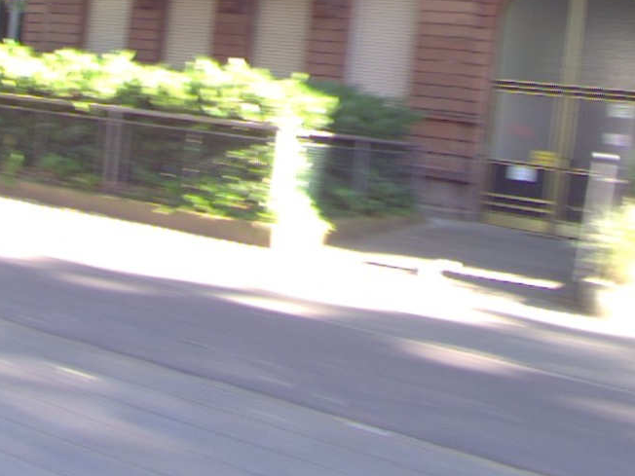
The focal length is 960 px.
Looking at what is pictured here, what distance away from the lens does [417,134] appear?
16009 mm

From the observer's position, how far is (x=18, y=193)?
12016mm

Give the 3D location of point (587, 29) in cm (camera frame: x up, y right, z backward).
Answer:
(315, 418, -1538)

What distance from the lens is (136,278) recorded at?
319 inches

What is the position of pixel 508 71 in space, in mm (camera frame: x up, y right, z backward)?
(2630, 3082, -15982)

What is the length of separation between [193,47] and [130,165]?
6.66 metres

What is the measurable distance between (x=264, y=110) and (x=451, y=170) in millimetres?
5369

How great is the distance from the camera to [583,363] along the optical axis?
730cm

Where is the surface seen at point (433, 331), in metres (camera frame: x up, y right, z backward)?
(-0.67, 0.86, -7.61)

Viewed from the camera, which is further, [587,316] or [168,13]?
[168,13]

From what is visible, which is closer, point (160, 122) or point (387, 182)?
point (160, 122)

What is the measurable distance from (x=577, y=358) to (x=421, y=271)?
3.33m

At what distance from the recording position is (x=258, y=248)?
10.5 meters

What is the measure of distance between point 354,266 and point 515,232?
19.7 ft

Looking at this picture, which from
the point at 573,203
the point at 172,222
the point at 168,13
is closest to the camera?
the point at 172,222

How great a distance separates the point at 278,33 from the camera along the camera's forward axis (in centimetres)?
1724

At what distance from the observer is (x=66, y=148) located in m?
12.2

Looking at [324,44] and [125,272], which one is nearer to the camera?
[125,272]

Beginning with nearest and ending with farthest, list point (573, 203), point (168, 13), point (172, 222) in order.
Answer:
point (172, 222) < point (573, 203) < point (168, 13)

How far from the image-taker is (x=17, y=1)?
790 inches

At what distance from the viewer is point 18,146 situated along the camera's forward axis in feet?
41.2

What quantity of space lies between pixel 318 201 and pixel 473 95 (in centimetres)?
436

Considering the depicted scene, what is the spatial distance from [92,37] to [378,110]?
7565 mm
